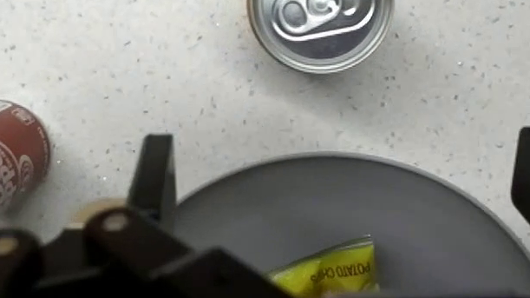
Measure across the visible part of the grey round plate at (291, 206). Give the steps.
Physical size ~ 18.1 cm
Edges: (197, 191), (527, 254)
Size in the image = sqrt((527 - 197)**2 + (254 - 191)**2) = 336 px
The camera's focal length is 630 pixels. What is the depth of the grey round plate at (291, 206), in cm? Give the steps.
Depth = focal length * physical size / size in the image = 630 * 18.1 / 336 = 33.9 cm
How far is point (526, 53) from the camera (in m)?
0.338
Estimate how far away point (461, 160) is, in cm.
34.9
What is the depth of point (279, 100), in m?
0.350
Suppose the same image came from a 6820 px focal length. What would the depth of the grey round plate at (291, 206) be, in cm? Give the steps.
Depth = focal length * physical size / size in the image = 6820 * 18.1 / 336 = 367.4 cm
